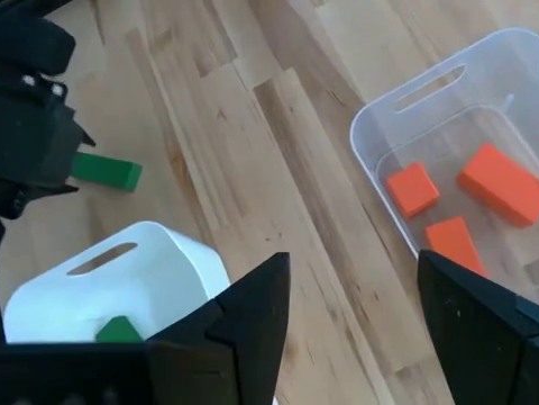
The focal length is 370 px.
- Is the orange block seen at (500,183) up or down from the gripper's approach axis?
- Down.
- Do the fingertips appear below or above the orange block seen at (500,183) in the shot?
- Below.
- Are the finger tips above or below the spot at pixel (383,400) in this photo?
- Above.
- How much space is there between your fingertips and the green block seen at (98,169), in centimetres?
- 34.1 centimetres.
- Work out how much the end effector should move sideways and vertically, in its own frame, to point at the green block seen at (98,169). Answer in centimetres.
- 23.1 centimetres left, 3.7 centimetres down.
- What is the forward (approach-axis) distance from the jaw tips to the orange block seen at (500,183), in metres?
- 0.154 metres.
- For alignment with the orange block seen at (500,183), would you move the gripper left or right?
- Right.
